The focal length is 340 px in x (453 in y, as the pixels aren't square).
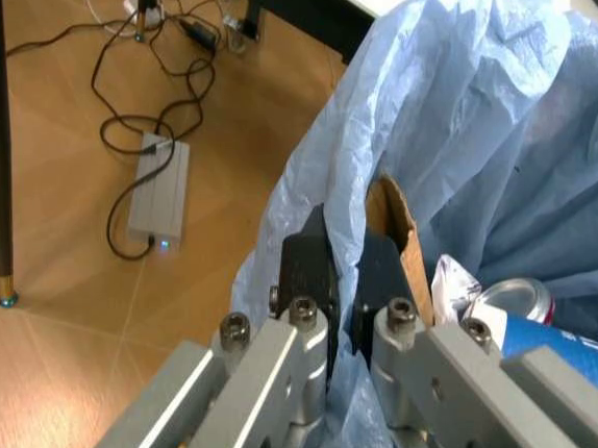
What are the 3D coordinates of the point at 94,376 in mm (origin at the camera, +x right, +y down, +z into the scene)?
(-445, 250, 738)

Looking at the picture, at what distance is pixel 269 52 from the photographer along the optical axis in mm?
1447

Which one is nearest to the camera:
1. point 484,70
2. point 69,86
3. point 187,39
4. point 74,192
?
point 484,70

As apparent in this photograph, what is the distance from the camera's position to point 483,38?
5.04 inches

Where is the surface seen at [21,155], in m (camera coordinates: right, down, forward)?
(-0.704, -0.130, 0.868)

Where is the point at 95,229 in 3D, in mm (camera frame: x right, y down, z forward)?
(-516, 11, 864)

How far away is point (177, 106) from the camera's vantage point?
1.131 metres

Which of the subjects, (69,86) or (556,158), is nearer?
(556,158)

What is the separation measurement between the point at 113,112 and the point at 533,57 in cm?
112.3

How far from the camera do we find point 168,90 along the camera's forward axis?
114.2 cm

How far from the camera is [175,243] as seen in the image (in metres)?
0.921

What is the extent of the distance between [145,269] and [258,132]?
550 millimetres

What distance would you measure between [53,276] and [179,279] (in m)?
0.276

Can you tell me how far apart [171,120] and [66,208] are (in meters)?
0.371

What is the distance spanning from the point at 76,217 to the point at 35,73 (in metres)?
0.379

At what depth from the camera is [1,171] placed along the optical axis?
51.6 centimetres

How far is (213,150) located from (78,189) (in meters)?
0.388

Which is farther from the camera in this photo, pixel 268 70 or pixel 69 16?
pixel 268 70

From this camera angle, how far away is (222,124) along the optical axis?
1180mm

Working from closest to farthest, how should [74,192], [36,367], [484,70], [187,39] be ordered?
1. [484,70]
2. [36,367]
3. [74,192]
4. [187,39]

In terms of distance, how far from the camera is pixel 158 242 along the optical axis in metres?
0.917

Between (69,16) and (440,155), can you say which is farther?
(69,16)

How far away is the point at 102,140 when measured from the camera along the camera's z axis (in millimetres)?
972
